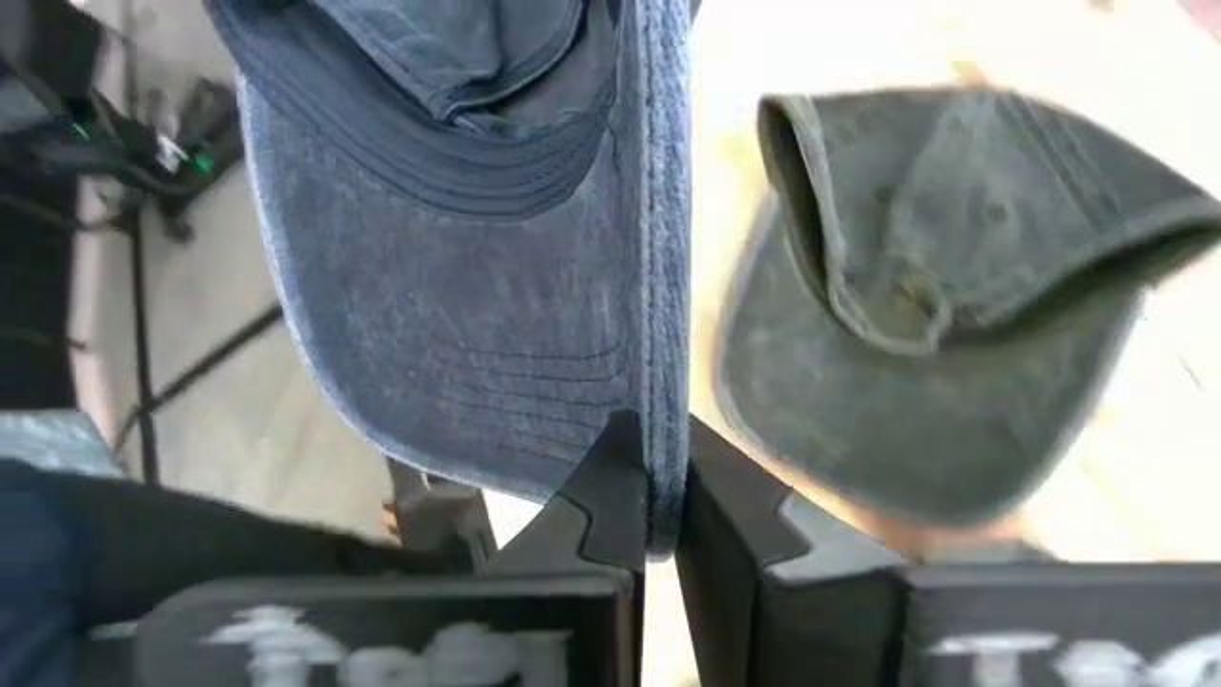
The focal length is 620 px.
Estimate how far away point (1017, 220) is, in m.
0.306
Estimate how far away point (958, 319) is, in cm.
29.2
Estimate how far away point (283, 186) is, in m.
0.176
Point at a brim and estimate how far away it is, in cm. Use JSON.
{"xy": [930, 436], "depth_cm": 29.1}
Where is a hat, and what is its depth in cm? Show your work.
Position in the image: (973, 226)
Endpoints: (816, 477), (1028, 99)
Apparent span = √((1028 - 816)² + (477 - 99)²) = 433 px
Real span ≈ 21.9 cm
Depth = focal length · real span / apparent span = 620 · 21.9 / 433 = 31.4 cm
